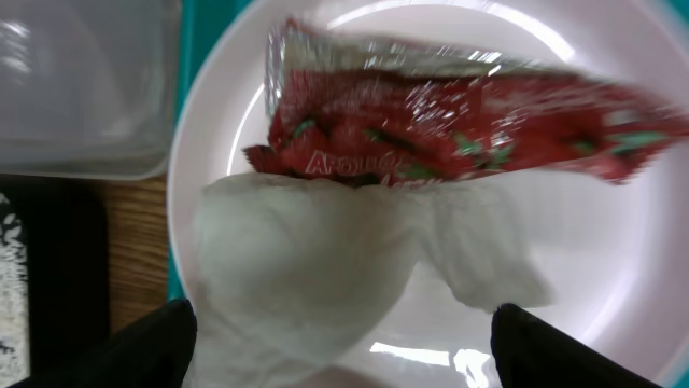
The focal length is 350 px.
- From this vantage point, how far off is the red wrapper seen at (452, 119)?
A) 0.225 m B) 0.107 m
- B)
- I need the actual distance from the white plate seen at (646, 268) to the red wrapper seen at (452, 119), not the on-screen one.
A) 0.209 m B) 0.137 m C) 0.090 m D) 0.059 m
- C)
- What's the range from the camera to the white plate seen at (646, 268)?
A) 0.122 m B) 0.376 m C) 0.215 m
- A)
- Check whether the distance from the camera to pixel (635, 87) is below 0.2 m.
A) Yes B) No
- A)
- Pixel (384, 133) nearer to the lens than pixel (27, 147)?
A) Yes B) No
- A)
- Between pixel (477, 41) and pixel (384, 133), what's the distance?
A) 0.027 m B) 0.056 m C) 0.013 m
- B)
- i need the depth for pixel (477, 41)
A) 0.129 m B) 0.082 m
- A)
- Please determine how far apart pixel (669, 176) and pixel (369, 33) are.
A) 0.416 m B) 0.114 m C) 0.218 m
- B)
